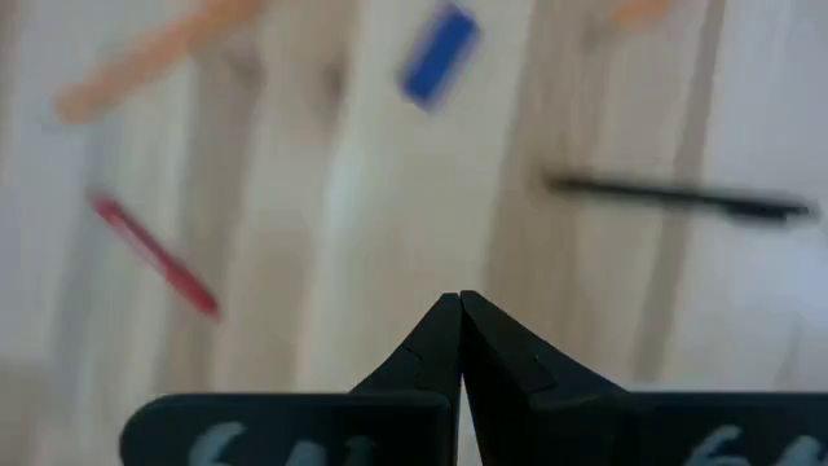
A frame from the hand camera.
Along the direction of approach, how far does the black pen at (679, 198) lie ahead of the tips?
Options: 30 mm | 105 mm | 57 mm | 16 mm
105 mm
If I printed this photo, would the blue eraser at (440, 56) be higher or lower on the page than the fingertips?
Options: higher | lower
higher
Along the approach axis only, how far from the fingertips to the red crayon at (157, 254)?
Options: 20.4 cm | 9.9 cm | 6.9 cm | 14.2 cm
9.9 cm
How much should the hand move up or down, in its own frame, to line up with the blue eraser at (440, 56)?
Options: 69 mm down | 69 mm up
69 mm up
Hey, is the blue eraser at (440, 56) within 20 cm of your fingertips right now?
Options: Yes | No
Yes
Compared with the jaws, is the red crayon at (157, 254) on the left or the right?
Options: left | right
left
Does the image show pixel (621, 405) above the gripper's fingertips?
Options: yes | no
no
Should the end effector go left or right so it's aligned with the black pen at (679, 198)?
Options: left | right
right
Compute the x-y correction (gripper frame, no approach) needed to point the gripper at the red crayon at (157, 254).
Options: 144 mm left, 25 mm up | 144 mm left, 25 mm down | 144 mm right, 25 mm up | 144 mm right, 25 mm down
144 mm left, 25 mm down
